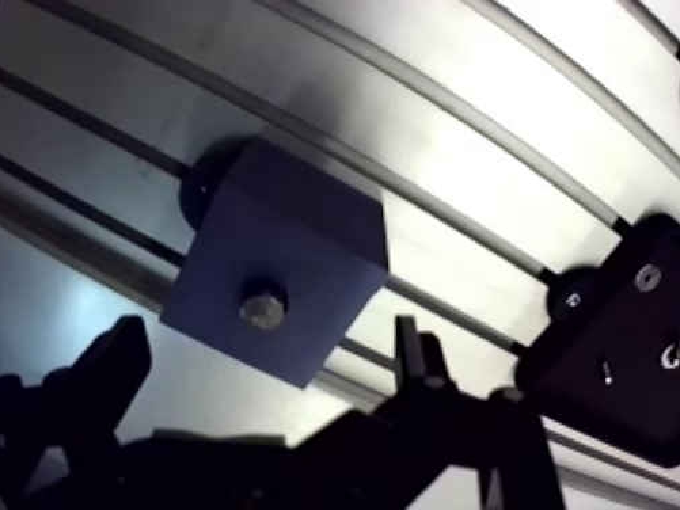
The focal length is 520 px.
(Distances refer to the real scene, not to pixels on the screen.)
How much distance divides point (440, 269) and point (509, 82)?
109 mm

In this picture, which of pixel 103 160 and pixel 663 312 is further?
pixel 663 312

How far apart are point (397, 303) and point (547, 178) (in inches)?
4.33

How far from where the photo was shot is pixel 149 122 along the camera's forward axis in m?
0.25

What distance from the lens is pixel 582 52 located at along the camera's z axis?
0.22m

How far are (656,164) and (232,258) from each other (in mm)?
228

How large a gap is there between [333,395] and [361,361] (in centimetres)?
2.9

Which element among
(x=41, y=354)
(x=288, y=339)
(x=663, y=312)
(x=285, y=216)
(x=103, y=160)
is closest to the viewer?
(x=285, y=216)

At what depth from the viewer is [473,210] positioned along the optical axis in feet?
0.88

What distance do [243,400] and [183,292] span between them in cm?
13.5

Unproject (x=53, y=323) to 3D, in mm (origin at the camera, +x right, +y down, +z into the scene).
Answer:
(-185, 43, 297)

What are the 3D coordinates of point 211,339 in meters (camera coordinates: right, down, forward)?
(-0.057, 0.037, 0.225)

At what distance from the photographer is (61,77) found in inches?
9.35

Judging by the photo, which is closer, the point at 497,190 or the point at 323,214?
the point at 323,214

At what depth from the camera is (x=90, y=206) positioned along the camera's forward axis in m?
0.28

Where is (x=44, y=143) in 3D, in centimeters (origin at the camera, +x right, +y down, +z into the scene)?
(-16.7, -6.4, 25.5)

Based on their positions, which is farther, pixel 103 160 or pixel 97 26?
pixel 103 160

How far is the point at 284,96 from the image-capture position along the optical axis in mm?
242

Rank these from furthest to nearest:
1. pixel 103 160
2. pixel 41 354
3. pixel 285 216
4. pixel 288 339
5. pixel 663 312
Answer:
pixel 41 354
pixel 663 312
pixel 103 160
pixel 288 339
pixel 285 216

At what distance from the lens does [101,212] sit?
0.28m

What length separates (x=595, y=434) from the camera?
322 millimetres

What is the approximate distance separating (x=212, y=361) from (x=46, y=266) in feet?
0.39

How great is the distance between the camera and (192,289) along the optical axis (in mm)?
212
